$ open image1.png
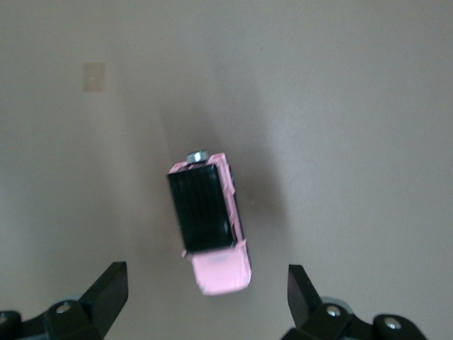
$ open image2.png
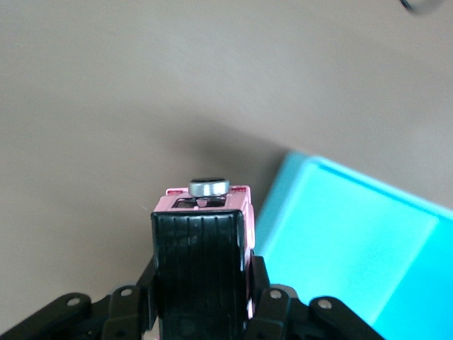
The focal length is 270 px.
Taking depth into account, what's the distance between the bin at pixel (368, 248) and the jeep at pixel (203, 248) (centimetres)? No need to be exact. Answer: about 31 cm
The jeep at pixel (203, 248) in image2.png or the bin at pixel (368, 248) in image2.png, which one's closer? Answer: the jeep
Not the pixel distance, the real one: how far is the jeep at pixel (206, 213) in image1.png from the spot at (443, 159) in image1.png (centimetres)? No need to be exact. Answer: about 22 cm
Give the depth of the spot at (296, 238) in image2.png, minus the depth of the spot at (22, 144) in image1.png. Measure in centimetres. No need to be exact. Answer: 9 cm
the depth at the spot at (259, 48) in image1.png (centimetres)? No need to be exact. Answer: about 25 cm
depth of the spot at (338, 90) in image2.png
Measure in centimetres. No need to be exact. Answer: about 32 cm
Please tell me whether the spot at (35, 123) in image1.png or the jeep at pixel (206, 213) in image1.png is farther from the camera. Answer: the spot at (35, 123) in image1.png
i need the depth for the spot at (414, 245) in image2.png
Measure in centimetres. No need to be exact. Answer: about 36 cm
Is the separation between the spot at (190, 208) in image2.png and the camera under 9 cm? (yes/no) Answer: no
